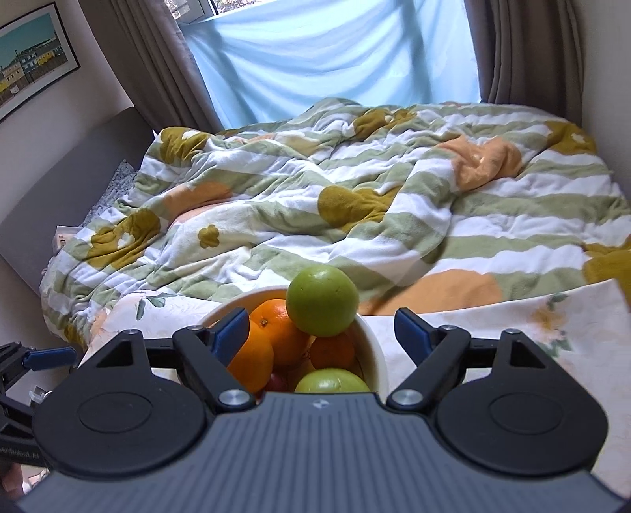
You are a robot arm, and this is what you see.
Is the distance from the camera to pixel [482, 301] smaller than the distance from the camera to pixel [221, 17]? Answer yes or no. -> Yes
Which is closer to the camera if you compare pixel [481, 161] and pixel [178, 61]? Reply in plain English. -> That would be pixel [481, 161].
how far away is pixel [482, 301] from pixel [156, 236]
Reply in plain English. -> About 93.0 centimeters.
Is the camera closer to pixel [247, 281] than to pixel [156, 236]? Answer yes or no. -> Yes
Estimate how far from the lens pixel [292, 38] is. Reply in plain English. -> Approximately 109.1 centimeters.
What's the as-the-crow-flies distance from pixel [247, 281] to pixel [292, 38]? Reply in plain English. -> 111.1 centimeters or so.
